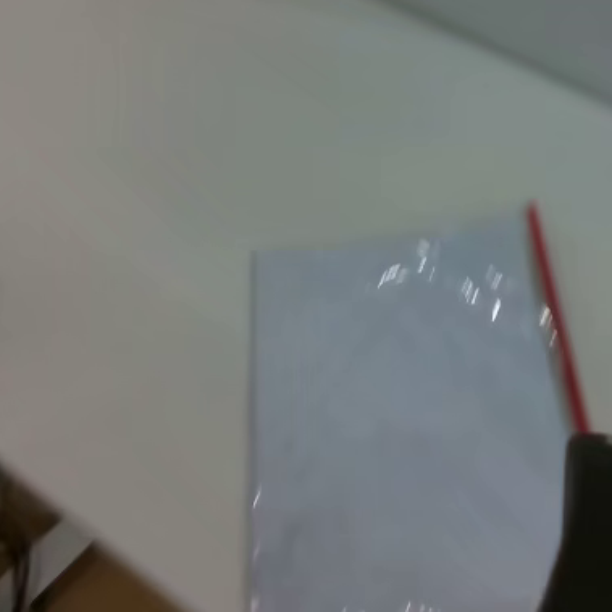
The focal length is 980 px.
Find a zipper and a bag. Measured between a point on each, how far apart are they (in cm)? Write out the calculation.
Zipper: at (557, 322), depth ≈ 73.9 cm
Bag: at (394, 404), depth ≈ 68.9 cm
Offset across the image ≈ 13.2 cm
Depth offset = 73.9 − 68.9 = 5.0 cm
Distance = √(offset across the image² + depth offset²) = √(13.2² + 5.0²) = 14.1 cm
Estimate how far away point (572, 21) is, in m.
0.888
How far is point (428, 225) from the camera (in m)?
0.807
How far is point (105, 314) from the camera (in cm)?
74.0
